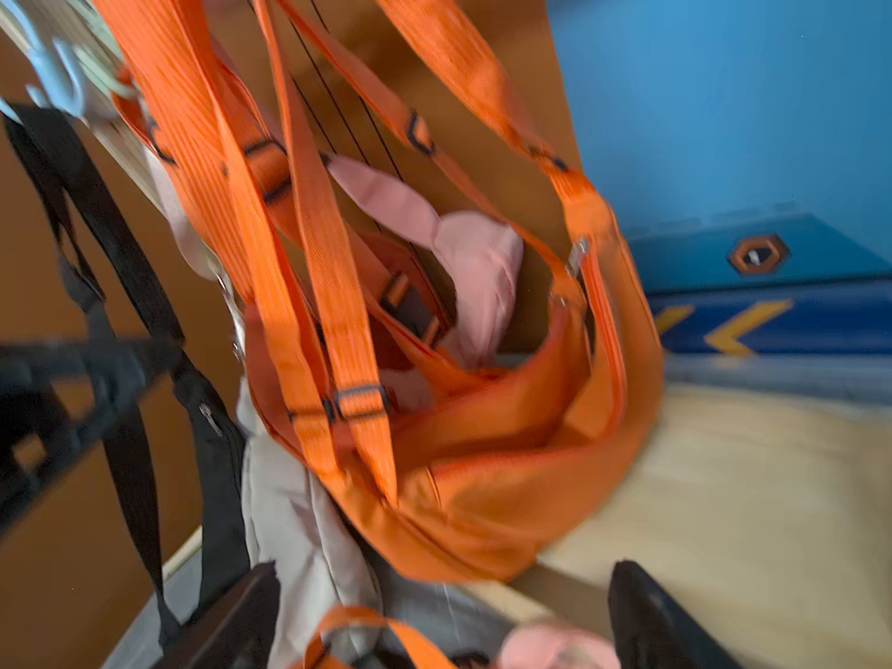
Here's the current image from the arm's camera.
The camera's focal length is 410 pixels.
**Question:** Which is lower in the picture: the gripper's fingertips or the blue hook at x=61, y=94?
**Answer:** the gripper's fingertips

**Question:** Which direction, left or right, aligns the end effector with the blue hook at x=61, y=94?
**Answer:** left

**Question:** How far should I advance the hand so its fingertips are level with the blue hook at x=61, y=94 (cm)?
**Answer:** about 27.8 centimetres

